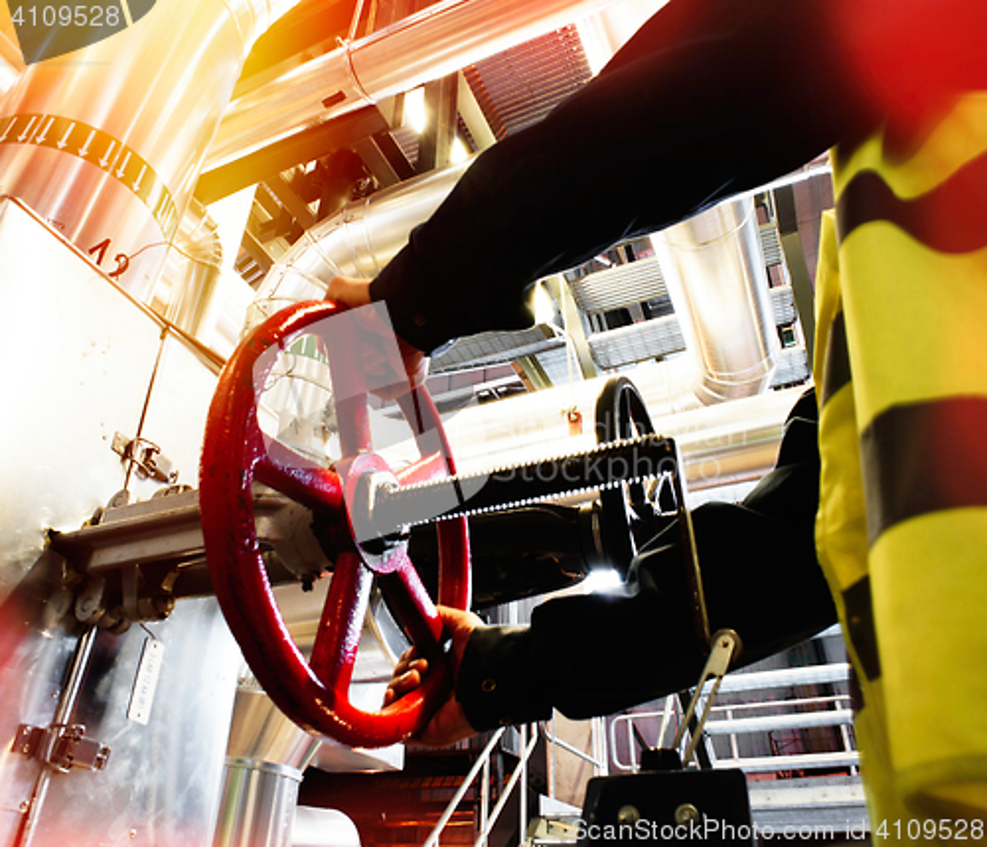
The z-distance from the camera to the metal railing at (757, 723) is 14.9 ft.
